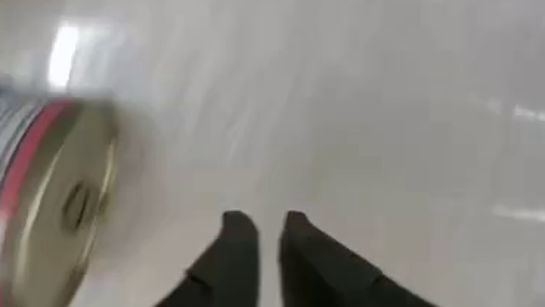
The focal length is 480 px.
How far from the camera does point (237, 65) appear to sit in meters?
0.22

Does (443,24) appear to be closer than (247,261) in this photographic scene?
No

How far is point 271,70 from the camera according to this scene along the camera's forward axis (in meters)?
0.22

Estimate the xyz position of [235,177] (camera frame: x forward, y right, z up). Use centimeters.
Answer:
(22.0, -1.8, -1.1)

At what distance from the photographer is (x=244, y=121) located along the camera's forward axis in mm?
219

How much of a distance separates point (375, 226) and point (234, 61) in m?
0.10

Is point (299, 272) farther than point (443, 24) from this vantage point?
No

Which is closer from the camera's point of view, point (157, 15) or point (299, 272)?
point (299, 272)

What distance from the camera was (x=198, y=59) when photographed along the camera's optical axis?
21.4 cm

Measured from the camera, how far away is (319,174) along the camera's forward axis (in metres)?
0.23

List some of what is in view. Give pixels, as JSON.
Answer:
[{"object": "loose tin", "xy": [9, 204]}]

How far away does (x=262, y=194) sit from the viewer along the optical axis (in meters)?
0.22

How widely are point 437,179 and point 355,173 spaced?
0.04m

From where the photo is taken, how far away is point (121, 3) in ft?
0.68

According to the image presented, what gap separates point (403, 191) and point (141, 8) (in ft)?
0.49

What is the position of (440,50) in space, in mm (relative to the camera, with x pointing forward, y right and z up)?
(232, 77, 48)

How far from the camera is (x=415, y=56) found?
230mm

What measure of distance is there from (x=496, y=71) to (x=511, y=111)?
0.067ft
